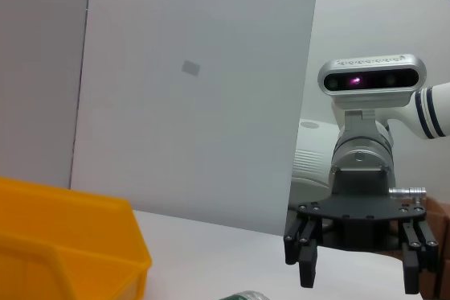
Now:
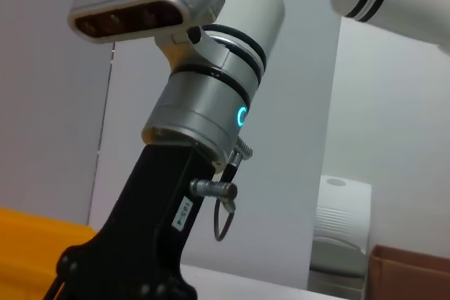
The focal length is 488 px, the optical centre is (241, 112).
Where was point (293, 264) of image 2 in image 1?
[272, 212]
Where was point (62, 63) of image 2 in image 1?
[35, 20]
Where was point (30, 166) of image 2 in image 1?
[10, 127]
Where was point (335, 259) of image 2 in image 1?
[308, 198]
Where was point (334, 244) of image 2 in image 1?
[307, 184]
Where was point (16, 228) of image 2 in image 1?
[4, 193]
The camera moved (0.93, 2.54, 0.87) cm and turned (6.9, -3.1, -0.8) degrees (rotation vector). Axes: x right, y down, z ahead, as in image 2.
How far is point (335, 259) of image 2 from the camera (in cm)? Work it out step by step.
Match in image 1: (308, 198)
Lens distortion: small
With the camera's turn undone = (308, 198) rotated by (-6.9, 3.1, 0.8) degrees = (336, 262)
Shift in y = 262 - 259 = 3 px, too small to triangulate
Estimated depth: about 277.3 cm
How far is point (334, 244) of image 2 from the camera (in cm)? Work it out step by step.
Match in image 1: (307, 184)
Lens distortion: small
With the camera's turn undone = (307, 184) rotated by (-6.9, 3.1, 0.8) degrees = (335, 248)
Shift in y = 248 - 244 = 4 px, too small to triangulate
Estimated depth: about 284.2 cm
